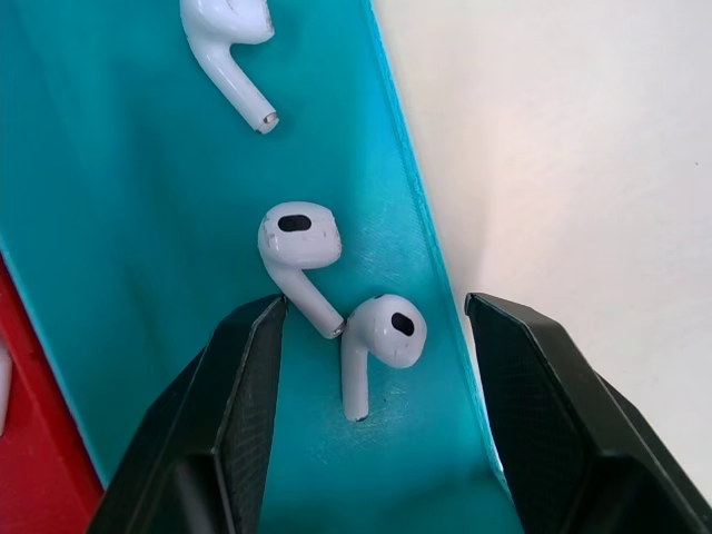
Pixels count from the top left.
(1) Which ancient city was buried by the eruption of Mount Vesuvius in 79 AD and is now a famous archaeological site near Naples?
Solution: The city was Pompeii.
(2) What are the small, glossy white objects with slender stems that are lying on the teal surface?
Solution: Wireless earbuds
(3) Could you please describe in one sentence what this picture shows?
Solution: Several white wireless earbuds rest on a teal surface between the two black jaws of a gripper, with a red object at the left and a pale surface at the right.
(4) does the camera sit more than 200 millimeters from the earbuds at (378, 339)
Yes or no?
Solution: no
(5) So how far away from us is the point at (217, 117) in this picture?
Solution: From the lens, the point at (217, 117) is about 99 millimeters away.
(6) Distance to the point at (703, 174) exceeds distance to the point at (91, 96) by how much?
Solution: From the viewpoint, the point at (703, 174) is farther than the point at (91, 96) by approximately 24 millimeters.
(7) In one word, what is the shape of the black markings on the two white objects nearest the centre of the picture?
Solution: Oval
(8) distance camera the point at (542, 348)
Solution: The camera is separated from the point at (542, 348) by 69 millimeters.
